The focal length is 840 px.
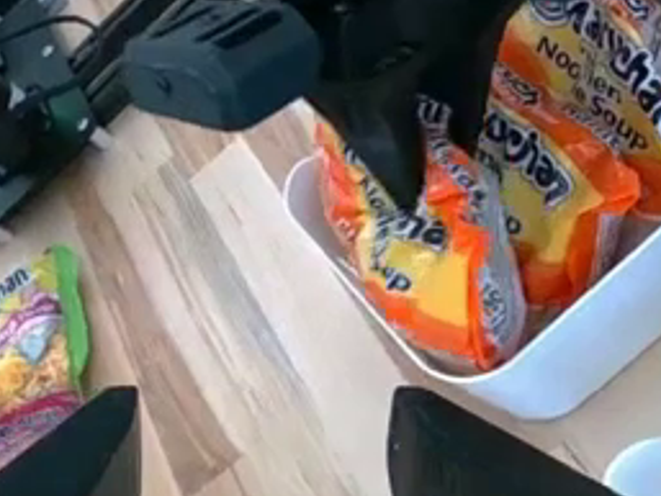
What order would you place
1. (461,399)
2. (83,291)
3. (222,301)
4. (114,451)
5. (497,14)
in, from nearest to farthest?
(114,451) → (497,14) → (461,399) → (222,301) → (83,291)

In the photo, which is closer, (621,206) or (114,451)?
(114,451)

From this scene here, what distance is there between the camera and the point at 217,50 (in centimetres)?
21.4

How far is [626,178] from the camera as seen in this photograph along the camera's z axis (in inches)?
11.46

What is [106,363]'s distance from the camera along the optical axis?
0.493 m

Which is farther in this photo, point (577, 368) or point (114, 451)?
point (577, 368)

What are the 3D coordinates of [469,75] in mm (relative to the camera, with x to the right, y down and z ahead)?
(45, -57, 292)

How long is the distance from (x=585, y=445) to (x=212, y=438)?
18.5 centimetres

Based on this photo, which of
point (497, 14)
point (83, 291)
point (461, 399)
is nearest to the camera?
point (497, 14)

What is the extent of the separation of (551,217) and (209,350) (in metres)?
0.222

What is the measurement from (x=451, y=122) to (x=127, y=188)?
314mm

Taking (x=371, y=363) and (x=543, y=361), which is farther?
(x=371, y=363)

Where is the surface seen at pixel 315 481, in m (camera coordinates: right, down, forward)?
(-0.008, 0.111, 0.393)

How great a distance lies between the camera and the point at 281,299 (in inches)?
17.76

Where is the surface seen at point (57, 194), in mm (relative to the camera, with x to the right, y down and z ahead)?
(-203, -40, 594)

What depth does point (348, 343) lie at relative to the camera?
419 mm

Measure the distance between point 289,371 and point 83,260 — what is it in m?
0.196

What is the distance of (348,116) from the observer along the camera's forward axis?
273mm

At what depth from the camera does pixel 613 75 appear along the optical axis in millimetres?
320

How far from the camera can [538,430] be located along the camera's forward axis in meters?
0.359

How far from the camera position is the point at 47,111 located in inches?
23.15

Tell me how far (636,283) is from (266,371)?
194 mm

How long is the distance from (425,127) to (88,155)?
371mm
